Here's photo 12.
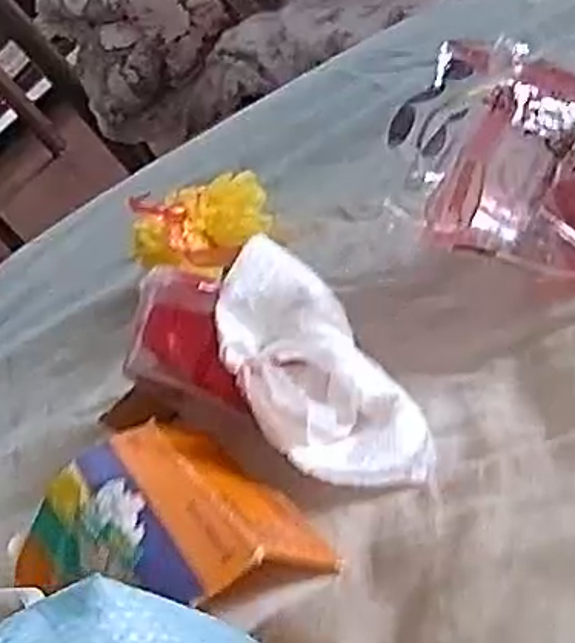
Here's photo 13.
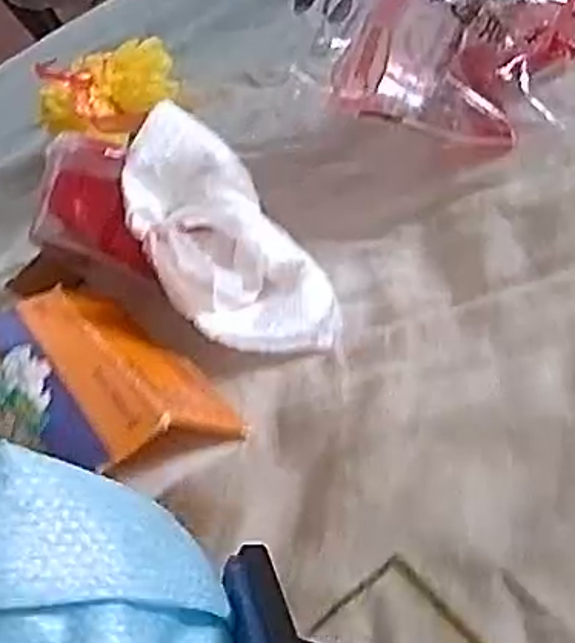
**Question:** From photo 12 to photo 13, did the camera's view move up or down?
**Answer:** down

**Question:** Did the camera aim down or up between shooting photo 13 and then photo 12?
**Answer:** up

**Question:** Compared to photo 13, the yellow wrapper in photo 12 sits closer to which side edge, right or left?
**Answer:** right

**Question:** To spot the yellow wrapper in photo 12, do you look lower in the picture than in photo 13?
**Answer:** yes

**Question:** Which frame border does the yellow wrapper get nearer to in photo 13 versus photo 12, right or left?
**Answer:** left

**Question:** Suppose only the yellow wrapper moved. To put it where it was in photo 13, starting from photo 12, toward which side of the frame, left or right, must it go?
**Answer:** left

